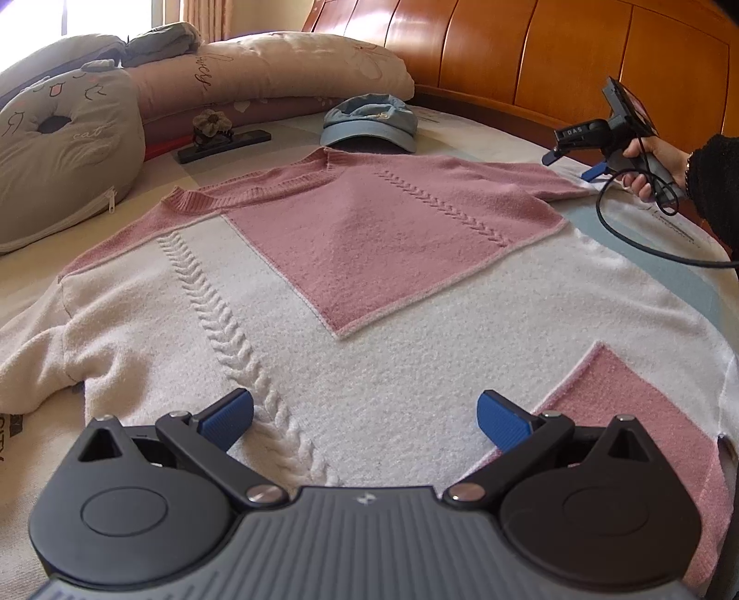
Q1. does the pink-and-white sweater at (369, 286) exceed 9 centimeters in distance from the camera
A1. yes

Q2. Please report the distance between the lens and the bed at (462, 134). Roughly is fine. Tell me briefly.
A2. That's 63 centimeters.

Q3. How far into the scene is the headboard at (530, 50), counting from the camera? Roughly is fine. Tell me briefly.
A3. The depth is 60 centimeters.

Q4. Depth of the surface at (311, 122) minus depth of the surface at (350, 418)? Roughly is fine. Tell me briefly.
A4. That's about 48 centimeters.

